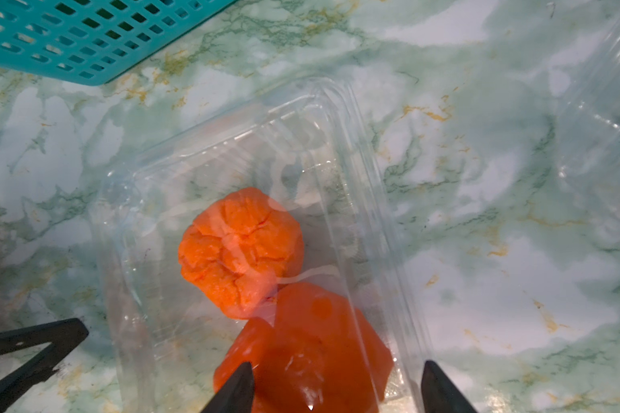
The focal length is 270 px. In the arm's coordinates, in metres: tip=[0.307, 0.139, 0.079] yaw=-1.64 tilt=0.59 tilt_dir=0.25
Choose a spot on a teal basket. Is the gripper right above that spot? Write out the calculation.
Teal basket: pixel (54, 29)
Going straight down, the gripper lands at: (337, 362)
Offset right in the picture ~ -0.169 m
Offset up in the picture ~ 0.160 m
Picture right, in the arm's axes = (cos(yaw), sin(yaw)) = (cos(-1.64), sin(-1.64)) = (-0.069, -0.998)
Picture up, in the arm's axes = (-sin(yaw), cos(yaw)) = (0.998, -0.069)
Move = offset right * picture right + offset up * picture up = -0.169 * (-0.069, -0.998) + 0.160 * (0.998, -0.069) = (0.171, 0.158) m
Goal = tip + move = (0.307, 0.139) + (0.171, 0.158) = (0.478, 0.297) m
Distance to move = sqrt(0.171**2 + 0.158**2) = 0.233 m
Lined up (within 0.02 m)? 0.233 >= 0.02, so no
